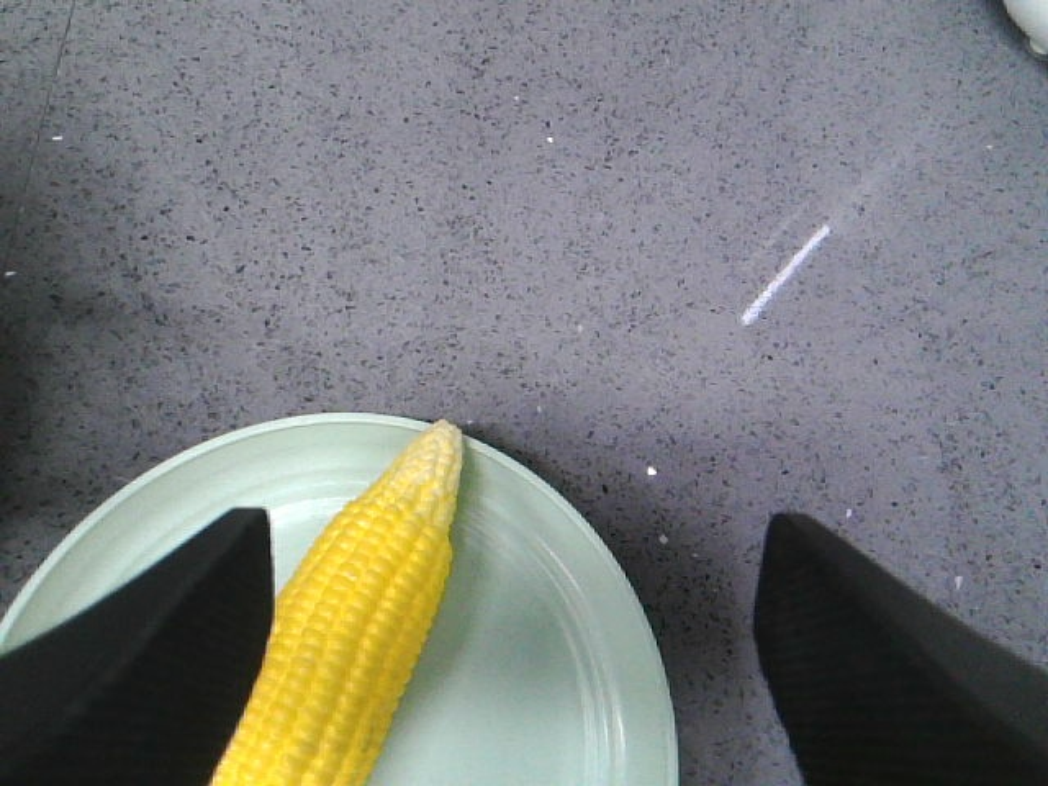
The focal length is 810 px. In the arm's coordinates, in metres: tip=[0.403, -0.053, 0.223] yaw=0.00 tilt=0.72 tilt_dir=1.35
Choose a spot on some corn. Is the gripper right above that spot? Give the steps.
Corn: pixel (357, 605)
Going straight down, the gripper lands at: (429, 606)
Offset right in the image ≈ -0.021 m
Offset up in the image ≈ -0.001 m
Image right, in the arm's axes = (cos(yaw), sin(yaw)) = (cos(0.00), sin(0.00)) = (1.000, 0.000)
Image up, in the arm's axes = (-sin(yaw), cos(yaw)) = (0.000, 1.000)
Move = offset right * image right + offset up * image up = -0.021 * (1.000, 0.000) + (-0.001) * (0.000, 1.000) = (-0.021, -0.001) m
Target = tip + move = (0.403, -0.053) + (-0.021, -0.001) = (0.382, -0.054) m
Length of the move = sqrt((-0.021)^2 + (-0.001)^2) = 0.021 m
Lined up (within 0.02 m)? 0.021 >= 0.02, so no
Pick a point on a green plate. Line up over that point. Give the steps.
Green plate: pixel (536, 688)
Going straight down, the gripper lands at: (429, 606)
Offset right in the image ≈ 0.036 m
Offset up in the image ≈ -0.023 m
Image right, in the arm's axes = (cos(yaw), sin(yaw)) = (cos(0.00), sin(0.00)) = (1.000, 0.000)
Image up, in the arm's axes = (-sin(yaw), cos(yaw)) = (0.000, 1.000)
Move = offset right * image right + offset up * image up = 0.036 * (1.000, 0.000) + (-0.023) * (0.000, 1.000) = (0.036, -0.023) m
Target = tip + move = (0.403, -0.053) + (0.036, -0.023) = (0.439, -0.076) m
Length of the move = sqrt(0.036^2 + (-0.023)^2) = 0.043 m
Lined up already (within 0.02 m)? 0.043 >= 0.02, so no
